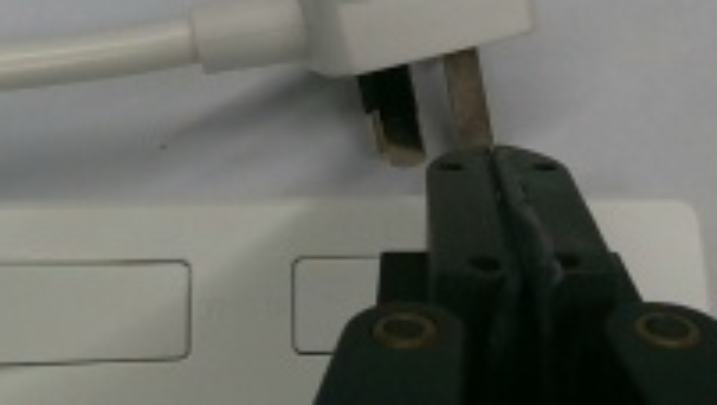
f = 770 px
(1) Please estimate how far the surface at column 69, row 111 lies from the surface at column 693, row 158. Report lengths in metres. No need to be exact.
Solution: roughly 0.12 m
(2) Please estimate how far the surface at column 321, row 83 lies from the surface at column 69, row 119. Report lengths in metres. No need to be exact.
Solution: roughly 0.04 m
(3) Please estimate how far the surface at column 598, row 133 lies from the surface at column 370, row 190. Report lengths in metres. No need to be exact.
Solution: roughly 0.04 m
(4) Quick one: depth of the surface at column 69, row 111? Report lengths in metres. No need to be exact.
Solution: roughly 0.14 m
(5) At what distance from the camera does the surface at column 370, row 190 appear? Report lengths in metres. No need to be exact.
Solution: roughly 0.14 m
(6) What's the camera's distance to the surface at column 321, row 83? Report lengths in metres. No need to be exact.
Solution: roughly 0.14 m
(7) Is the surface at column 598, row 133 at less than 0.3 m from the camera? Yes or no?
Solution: yes
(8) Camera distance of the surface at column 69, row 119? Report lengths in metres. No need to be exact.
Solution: roughly 0.14 m
